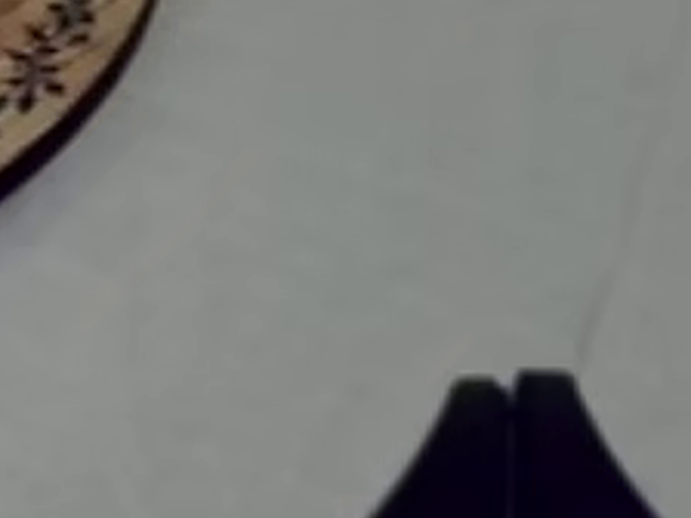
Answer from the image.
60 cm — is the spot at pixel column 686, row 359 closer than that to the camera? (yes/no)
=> Yes.
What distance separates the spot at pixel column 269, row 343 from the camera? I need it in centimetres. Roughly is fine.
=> Depth: 31 cm.
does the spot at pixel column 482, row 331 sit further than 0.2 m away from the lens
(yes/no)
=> Yes.
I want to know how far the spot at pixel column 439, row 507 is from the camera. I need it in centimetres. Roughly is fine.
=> Around 9 cm.
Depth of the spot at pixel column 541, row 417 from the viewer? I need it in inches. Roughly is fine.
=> Somewhere near 4 in.
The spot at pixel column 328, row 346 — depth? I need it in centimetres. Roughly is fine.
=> The camera is 31 cm from the spot at pixel column 328, row 346.
